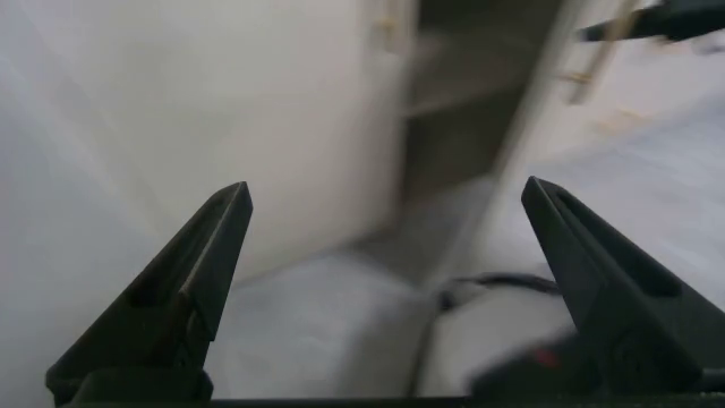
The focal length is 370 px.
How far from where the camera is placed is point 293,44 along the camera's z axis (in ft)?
1.377

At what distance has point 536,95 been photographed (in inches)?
26.85

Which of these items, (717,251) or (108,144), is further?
(717,251)

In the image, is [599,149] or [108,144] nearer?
[108,144]

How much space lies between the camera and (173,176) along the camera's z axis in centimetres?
48.5

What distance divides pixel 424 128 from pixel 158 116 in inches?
15.83

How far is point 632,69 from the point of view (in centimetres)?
74.2

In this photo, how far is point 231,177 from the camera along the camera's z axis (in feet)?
1.739

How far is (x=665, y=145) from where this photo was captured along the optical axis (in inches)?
40.80

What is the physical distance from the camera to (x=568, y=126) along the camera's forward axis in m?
0.830

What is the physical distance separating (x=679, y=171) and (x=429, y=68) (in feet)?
2.924

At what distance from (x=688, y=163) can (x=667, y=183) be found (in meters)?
0.110

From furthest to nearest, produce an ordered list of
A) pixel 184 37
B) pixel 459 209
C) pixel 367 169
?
pixel 459 209, pixel 367 169, pixel 184 37

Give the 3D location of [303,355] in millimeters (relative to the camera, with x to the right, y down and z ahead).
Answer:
(-119, 296, 749)

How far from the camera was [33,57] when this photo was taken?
12.96 inches

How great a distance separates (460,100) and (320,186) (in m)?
0.276

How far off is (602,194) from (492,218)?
29.9cm

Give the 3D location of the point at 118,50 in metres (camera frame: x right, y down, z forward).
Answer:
(-0.235, -0.154, 0.351)

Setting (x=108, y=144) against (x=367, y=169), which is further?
(x=367, y=169)

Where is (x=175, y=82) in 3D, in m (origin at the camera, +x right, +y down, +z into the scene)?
(-0.202, -0.138, 0.395)

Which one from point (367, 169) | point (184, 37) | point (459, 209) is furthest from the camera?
point (459, 209)

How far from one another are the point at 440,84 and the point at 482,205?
47.1 centimetres

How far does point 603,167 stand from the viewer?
0.992 metres
